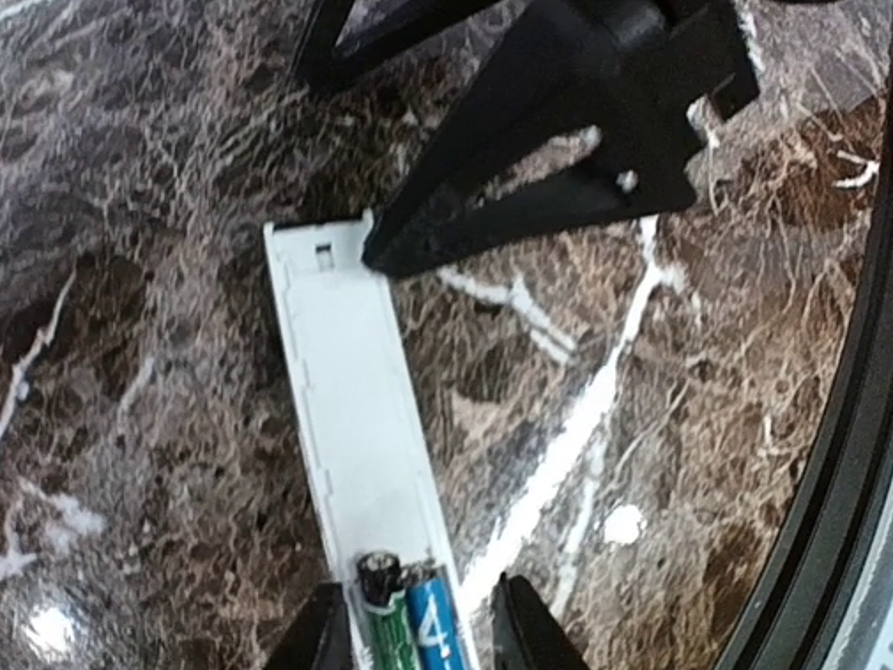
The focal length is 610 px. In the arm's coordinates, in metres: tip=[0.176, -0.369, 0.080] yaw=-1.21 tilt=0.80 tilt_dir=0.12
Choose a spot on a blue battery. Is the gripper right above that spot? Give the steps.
Blue battery: pixel (427, 591)
Spot straight below the gripper: (384, 579)
Error right in the picture ≈ 0.012 m
Error up in the picture ≈ -0.005 m
Picture right, in the arm's axes = (cos(yaw), sin(yaw)) = (cos(-1.21), sin(-1.21)) = (0.353, -0.936)
Picture up, in the arm's axes = (-sin(yaw), cos(yaw)) = (0.936, 0.353)
Move = error right * picture right + error up * picture up = 0.012 * (0.353, -0.936) + (-0.005) * (0.936, 0.353) = (0.000, -0.013) m
Goal = tip + move = (0.176, -0.369) + (0.000, -0.013) = (0.176, -0.382) m
Length of the move = sqrt(0.000^2 + (-0.013)^2) = 0.013 m
Lined up (within 0.02 m)? 0.013 < 0.02, so yes
